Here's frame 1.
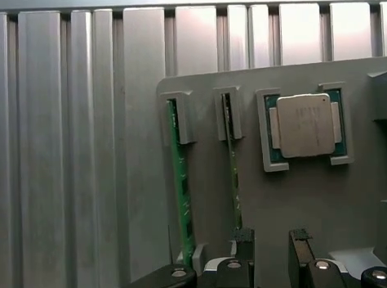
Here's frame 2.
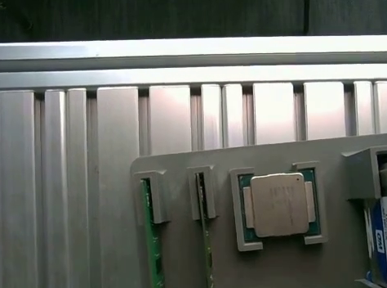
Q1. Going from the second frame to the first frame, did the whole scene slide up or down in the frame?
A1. up

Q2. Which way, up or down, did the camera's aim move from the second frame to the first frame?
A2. down

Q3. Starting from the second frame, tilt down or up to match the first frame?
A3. down

